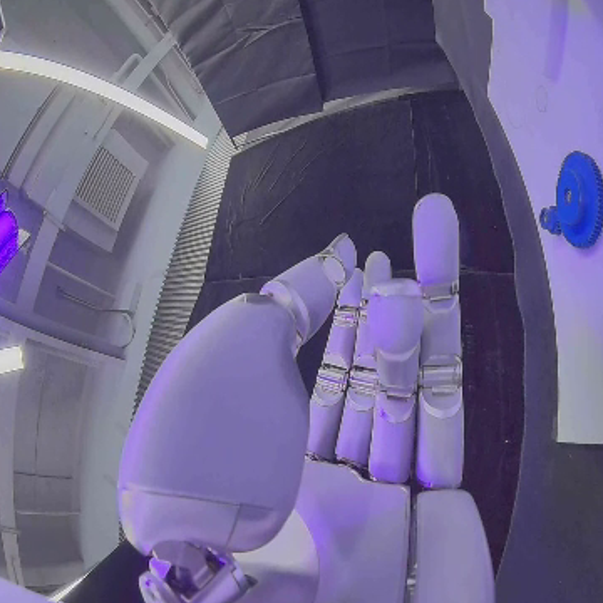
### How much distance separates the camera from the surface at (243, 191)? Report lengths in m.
approximately 1.213 m

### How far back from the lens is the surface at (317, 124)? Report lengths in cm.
approximately 111.9 cm

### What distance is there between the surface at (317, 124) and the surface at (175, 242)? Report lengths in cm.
approximately 110.4 cm

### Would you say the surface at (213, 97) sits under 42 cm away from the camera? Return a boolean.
false

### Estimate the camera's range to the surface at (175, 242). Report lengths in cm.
approximately 143.9 cm

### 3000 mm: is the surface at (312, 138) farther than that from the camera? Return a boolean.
false

